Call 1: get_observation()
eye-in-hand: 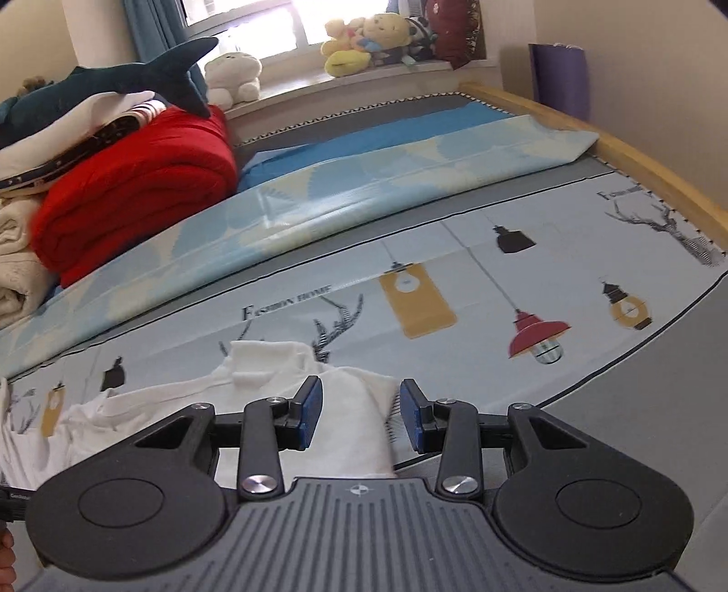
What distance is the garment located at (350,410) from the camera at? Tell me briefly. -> About 28.1 cm.
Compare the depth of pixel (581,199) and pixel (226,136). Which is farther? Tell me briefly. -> Pixel (226,136), I'd say.
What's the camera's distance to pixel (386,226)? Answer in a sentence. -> The depth is 51.4 cm.
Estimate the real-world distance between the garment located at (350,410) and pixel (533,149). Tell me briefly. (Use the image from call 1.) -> Close to 65.6 cm.
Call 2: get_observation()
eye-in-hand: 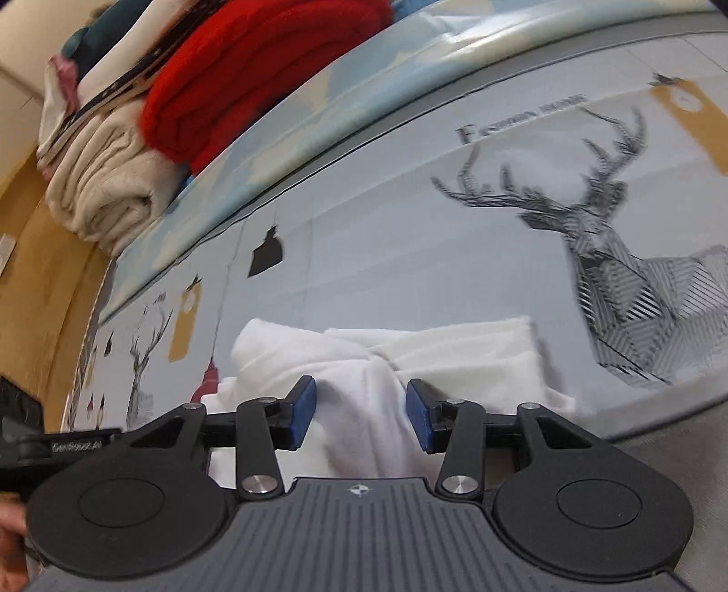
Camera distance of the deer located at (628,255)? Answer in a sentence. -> It's 15.8 cm away.
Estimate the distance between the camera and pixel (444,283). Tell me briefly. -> About 22.5 cm.
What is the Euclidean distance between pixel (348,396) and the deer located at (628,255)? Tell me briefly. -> About 18.0 cm apart.
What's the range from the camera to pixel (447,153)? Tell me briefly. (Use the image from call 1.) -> Maybe 66.5 cm.
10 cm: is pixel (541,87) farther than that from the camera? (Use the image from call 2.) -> Yep.
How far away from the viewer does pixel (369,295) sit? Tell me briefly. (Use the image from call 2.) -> Roughly 26.1 cm.
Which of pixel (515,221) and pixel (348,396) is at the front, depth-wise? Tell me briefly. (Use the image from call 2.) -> Pixel (348,396), it seems.
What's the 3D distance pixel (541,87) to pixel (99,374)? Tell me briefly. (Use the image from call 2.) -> Approximately 100.9 cm.
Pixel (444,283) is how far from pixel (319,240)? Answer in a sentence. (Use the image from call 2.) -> The distance is about 15.1 cm.
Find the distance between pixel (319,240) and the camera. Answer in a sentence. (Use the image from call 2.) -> That's 33.0 cm.
